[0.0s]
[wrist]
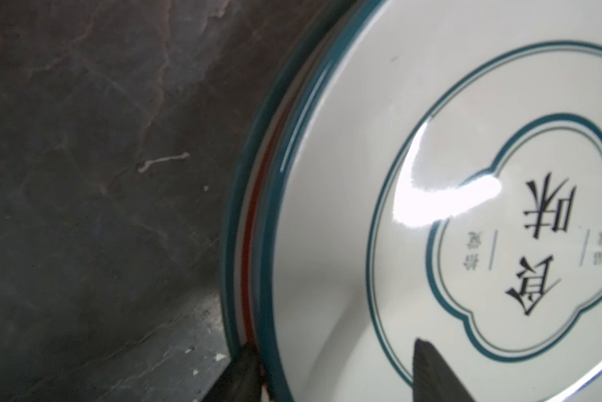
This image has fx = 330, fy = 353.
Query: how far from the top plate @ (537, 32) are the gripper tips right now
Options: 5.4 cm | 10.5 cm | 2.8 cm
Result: 10.5 cm
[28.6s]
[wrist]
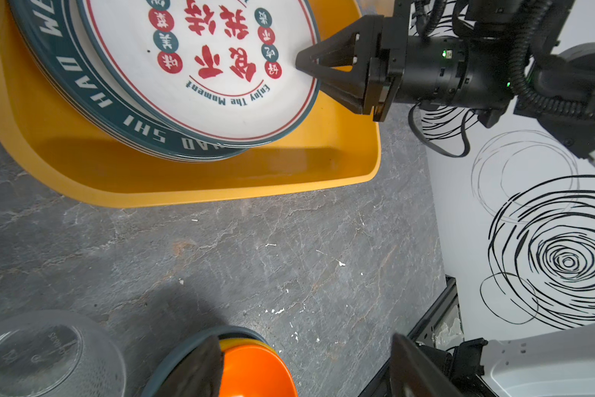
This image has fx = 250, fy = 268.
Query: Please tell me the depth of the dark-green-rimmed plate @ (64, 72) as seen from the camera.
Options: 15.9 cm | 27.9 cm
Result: 15.9 cm
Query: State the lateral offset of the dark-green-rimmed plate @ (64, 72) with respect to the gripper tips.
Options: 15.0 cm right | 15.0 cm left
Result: 15.0 cm left
